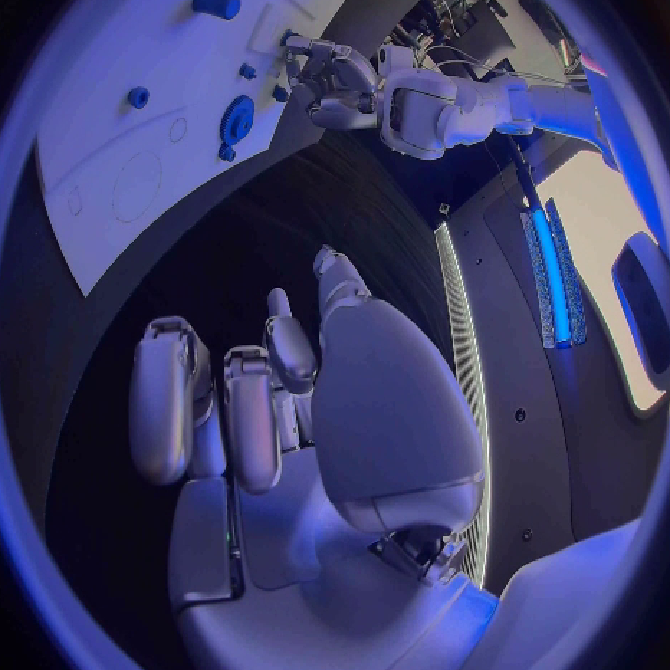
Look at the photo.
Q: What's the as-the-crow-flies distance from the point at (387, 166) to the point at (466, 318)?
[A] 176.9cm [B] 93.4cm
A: A
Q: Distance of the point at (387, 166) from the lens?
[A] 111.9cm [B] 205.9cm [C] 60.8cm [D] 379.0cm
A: B
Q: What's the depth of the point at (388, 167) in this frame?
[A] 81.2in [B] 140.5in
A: A
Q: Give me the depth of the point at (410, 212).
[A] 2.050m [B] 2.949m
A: A
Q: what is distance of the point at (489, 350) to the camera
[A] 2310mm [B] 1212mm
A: B
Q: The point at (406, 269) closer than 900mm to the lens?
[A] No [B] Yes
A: A
